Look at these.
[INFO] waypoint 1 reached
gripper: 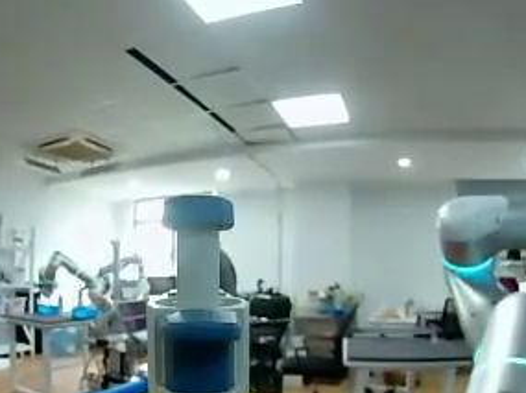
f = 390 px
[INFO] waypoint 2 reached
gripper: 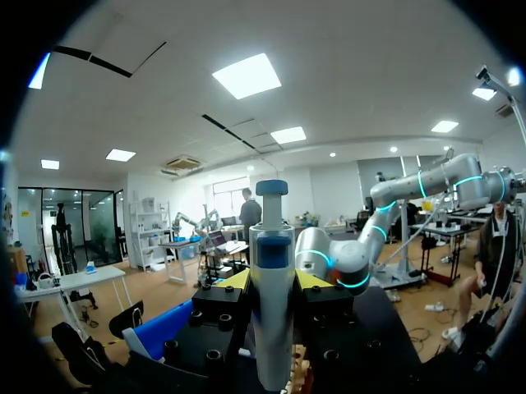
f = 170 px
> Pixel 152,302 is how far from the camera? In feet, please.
about 6.1 ft
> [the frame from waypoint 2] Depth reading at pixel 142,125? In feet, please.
about 6.1 ft
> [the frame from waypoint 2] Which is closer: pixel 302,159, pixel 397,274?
pixel 397,274
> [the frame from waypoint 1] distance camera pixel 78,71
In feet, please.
about 8.5 ft
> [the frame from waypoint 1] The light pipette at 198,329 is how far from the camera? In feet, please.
about 0.3 ft
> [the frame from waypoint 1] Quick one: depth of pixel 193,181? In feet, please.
about 18.3 ft
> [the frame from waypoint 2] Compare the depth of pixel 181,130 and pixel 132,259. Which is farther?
pixel 132,259
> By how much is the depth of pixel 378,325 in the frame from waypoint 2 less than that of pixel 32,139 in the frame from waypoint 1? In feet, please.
10.8 ft
